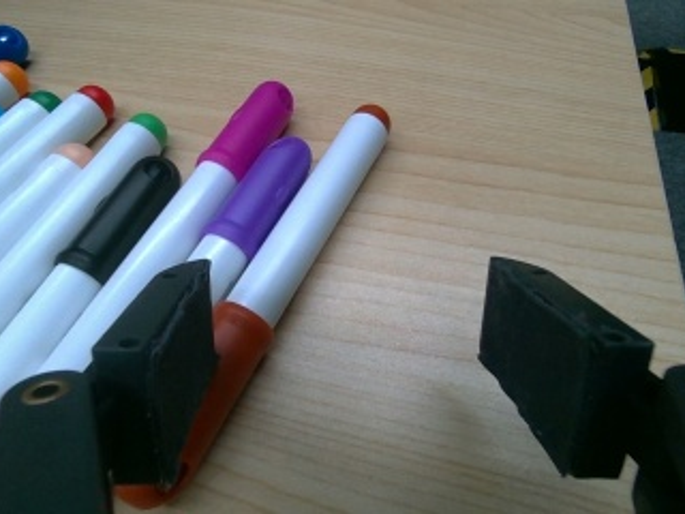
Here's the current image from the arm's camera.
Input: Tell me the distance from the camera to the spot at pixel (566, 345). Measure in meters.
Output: 0.072 metres.
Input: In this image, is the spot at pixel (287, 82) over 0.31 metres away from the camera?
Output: No.
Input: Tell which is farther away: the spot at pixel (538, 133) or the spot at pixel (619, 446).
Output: The spot at pixel (538, 133).
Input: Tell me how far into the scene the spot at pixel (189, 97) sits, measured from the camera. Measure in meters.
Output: 0.187 metres.
